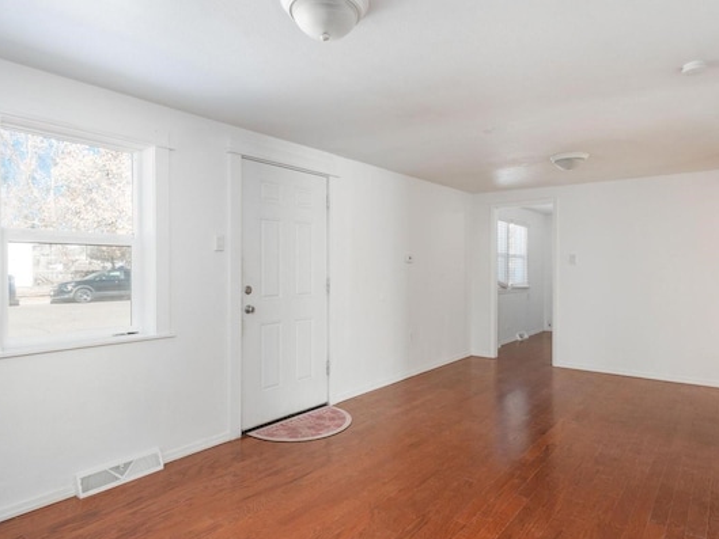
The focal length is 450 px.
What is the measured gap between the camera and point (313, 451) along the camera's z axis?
10.6 ft

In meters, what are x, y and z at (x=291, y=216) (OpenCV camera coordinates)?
(-0.58, -0.46, 3.95)

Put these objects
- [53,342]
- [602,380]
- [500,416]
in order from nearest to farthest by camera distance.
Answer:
[53,342]
[500,416]
[602,380]

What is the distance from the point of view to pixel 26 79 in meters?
2.50

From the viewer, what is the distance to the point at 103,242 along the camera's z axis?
2887mm

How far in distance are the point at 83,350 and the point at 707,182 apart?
5.85 meters

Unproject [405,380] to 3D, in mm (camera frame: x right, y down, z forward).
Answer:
(528, 1257, 5083)

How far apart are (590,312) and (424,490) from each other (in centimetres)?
384

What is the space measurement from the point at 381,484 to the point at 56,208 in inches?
98.8

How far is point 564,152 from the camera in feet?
13.1

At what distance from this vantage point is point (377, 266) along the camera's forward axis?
4.84 metres

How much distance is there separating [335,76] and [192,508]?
2.49 m

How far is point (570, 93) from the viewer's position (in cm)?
266

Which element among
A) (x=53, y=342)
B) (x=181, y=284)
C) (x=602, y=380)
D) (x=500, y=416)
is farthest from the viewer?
(x=602, y=380)

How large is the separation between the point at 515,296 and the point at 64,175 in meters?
6.90

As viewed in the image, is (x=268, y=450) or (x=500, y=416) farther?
(x=500, y=416)

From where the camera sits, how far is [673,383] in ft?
15.8

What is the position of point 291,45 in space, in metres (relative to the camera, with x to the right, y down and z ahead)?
(-0.32, -1.07, 2.17)

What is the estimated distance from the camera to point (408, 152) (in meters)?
4.14

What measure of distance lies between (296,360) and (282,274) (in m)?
0.77

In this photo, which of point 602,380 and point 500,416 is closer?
point 500,416

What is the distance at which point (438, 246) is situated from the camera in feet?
18.8
